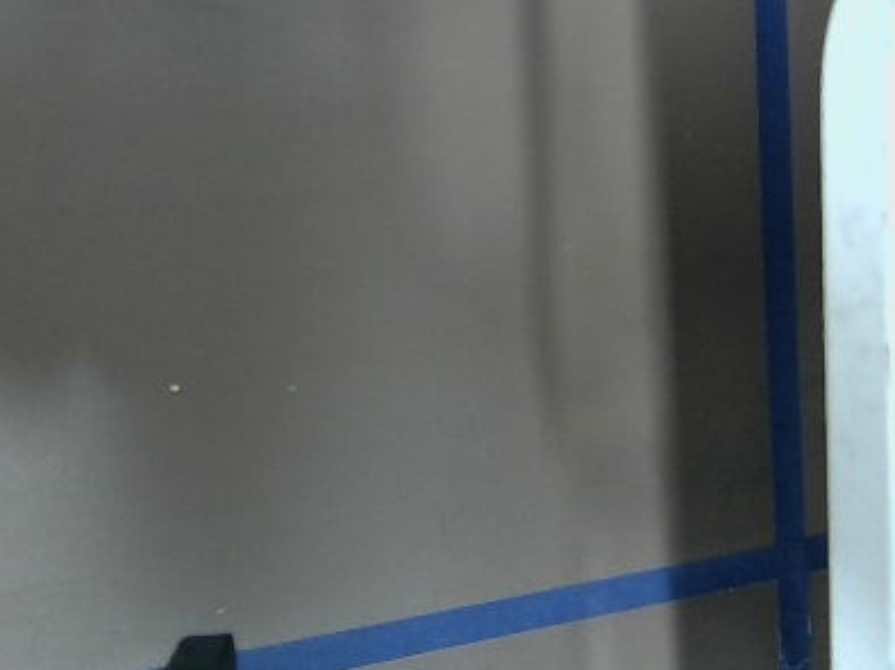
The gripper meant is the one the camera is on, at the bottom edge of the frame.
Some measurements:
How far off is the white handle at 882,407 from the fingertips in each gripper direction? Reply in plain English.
Should be 1.4 in to the right, 1.8 in up and 1.2 in back.
